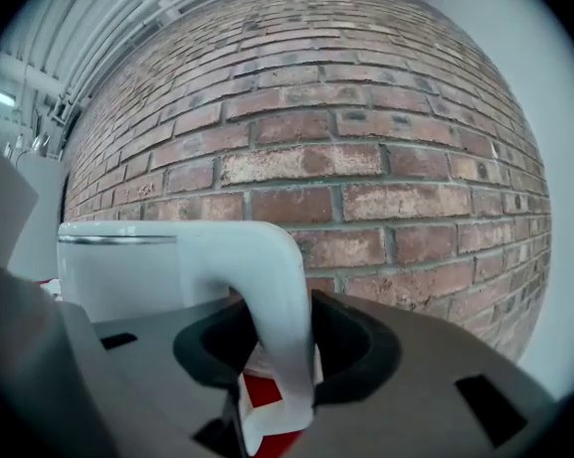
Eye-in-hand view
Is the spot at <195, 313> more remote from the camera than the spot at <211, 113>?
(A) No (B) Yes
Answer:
A
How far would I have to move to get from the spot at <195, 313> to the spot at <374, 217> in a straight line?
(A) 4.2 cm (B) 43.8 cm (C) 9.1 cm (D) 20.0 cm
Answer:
D
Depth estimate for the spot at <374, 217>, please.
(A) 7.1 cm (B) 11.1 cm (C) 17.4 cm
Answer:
C
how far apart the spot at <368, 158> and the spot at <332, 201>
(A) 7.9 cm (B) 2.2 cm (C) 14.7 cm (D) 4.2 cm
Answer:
A
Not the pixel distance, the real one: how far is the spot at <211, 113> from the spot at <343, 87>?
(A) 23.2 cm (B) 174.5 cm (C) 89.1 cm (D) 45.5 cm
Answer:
A
